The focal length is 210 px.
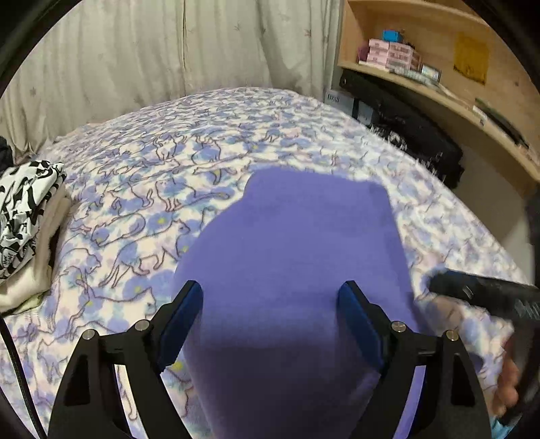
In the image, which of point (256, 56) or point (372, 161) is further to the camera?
point (256, 56)

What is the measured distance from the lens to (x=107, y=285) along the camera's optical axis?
0.707 ft

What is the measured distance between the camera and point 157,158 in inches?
16.42

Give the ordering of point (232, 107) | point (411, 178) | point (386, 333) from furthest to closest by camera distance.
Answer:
1. point (232, 107)
2. point (411, 178)
3. point (386, 333)

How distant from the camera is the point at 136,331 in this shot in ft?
0.21

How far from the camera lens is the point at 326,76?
39.09 inches

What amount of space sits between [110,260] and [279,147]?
0.42 m

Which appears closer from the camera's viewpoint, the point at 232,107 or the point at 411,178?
the point at 411,178

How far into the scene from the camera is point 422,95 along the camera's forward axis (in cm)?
61.6

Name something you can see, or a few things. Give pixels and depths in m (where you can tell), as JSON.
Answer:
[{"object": "purple garment", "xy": [294, 257], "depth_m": 0.133}, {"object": "wooden shelf", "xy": [439, 95]}, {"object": "cat-print bedspread", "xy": [152, 176], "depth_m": 0.371}, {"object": "pale curtain", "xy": [135, 51]}]

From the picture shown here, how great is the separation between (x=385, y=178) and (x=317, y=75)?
36.15 inches

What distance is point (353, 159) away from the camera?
46.4cm

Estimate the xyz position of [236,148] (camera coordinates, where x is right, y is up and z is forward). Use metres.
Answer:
(-0.075, 0.188, 0.454)

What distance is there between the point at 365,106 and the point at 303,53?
44.9 cm

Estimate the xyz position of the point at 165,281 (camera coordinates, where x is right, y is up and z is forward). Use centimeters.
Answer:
(-13.0, -6.5, 23.4)

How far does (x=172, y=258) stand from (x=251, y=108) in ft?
2.04

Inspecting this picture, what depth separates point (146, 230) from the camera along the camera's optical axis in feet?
0.93

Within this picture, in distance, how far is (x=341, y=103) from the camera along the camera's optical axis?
1022 millimetres
